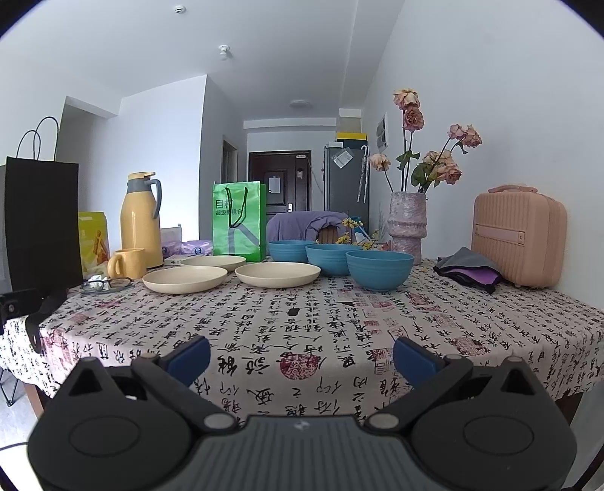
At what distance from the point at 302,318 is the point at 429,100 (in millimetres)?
1598

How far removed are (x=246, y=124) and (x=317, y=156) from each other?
149.4 cm

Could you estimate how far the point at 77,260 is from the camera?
22.49 inches

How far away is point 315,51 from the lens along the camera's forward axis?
92.54 inches

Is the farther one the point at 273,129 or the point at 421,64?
the point at 273,129

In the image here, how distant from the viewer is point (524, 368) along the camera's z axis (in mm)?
64

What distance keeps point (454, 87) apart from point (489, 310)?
117.4 cm

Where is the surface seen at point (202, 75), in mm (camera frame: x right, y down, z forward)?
(-1268, -2475, 2721)

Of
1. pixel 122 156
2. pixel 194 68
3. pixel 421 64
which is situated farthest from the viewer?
pixel 122 156

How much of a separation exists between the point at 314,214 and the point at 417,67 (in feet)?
4.082

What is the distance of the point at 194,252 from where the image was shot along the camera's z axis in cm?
97.7

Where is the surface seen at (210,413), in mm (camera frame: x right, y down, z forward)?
(-22, 33, 58)

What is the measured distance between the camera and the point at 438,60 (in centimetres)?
107.0

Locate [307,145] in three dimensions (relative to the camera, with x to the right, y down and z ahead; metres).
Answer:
(0.083, -2.413, 4.989)

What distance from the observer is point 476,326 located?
36.5 cm

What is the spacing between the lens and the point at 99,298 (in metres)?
0.478

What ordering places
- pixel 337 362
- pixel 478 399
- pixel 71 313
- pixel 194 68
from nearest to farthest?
pixel 478 399
pixel 337 362
pixel 71 313
pixel 194 68

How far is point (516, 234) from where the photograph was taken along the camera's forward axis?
0.548 metres

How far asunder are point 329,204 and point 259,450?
11.798 ft

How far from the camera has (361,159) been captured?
3.319 metres

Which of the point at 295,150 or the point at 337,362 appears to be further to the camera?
the point at 295,150

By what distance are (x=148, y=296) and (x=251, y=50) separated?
3.020m

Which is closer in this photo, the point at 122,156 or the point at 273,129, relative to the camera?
the point at 122,156
